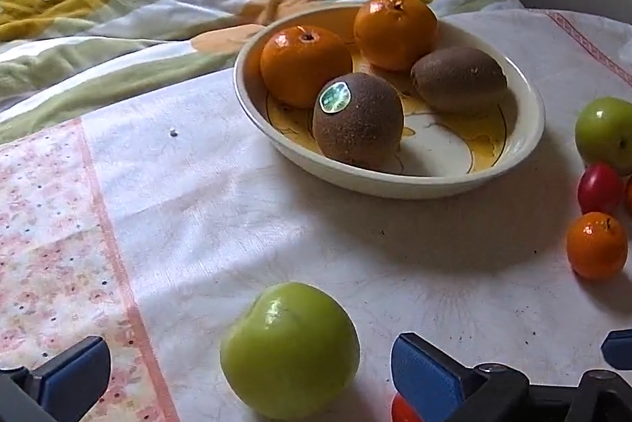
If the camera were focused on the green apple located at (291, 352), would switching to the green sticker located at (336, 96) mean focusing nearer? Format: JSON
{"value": "no"}

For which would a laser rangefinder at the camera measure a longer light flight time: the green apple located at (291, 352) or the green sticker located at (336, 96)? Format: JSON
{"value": "the green sticker"}

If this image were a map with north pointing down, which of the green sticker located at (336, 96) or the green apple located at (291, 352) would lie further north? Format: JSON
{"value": "the green apple"}

